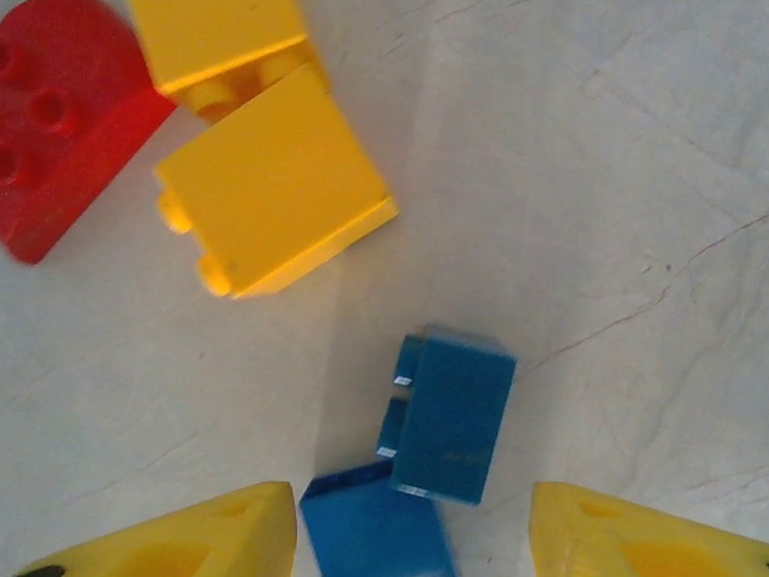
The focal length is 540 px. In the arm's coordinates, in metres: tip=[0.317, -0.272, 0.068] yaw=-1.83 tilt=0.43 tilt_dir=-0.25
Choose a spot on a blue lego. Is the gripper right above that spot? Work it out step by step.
Blue lego: pixel (378, 539)
Where the gripper would land: (412, 478)
Error right in the picture ≈ -0.008 m
Error up in the picture ≈ -0.020 m
Picture right, in the arm's axes = (cos(yaw), sin(yaw)) = (cos(-1.83), sin(-1.83)) = (-0.256, -0.967)
Picture up, in the arm's axes = (-sin(yaw), cos(yaw)) = (0.967, -0.256)
Move = error right × picture right + error up × picture up = -0.008 × (-0.256, -0.967) + (-0.020) × (0.967, -0.256) = (-0.017, 0.013) m
New position = tip + move = (0.317, -0.272) + (-0.017, 0.013) = (0.300, -0.259) m
Length of the move = √((-0.017)² + 0.013²) = 0.021 m
Lined up (within 0.02 m)? 0.021 ≥ 0.02, so no
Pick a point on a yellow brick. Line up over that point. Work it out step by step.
Yellow brick: pixel (277, 187)
Where the gripper would land: (412, 478)
Error right in the picture ≈ -0.026 m
Error up in the picture ≈ 0.059 m
Picture right, in the arm's axes = (cos(yaw), sin(yaw)) = (cos(-1.83), sin(-1.83)) = (-0.256, -0.967)
Picture up, in the arm's axes = (-sin(yaw), cos(yaw)) = (0.967, -0.256)
Move = error right × picture right + error up × picture up = -0.026 × (-0.256, -0.967) + 0.059 × (0.967, -0.256) = (0.064, 0.010) m
New position = tip + move = (0.317, -0.272) + (0.064, 0.010) = (0.381, -0.262) m
Length of the move = √(0.064² + 0.010²) = 0.065 m
Lined up before moving (within 0.02 m)? 0.065 ≥ 0.02, so no
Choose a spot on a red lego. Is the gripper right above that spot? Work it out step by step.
Red lego: pixel (71, 105)
Where the gripper would land: (412, 478)
Error right in the picture ≈ -0.074 m
Error up in the picture ≈ 0.081 m
Picture right, in the arm's axes = (cos(yaw), sin(yaw)) = (cos(-1.83), sin(-1.83)) = (-0.256, -0.967)
Picture up, in the arm's axes = (-sin(yaw), cos(yaw)) = (0.967, -0.256)
Move = error right × picture right + error up × picture up = -0.074 × (-0.256, -0.967) + 0.081 × (0.967, -0.256) = (0.097, 0.051) m
New position = tip + move = (0.317, -0.272) + (0.097, 0.051) = (0.414, -0.221) m
Length of the move = √(0.097² + 0.051²) = 0.110 m
Lined up (within 0.02 m)? 0.110 ≥ 0.02, so no
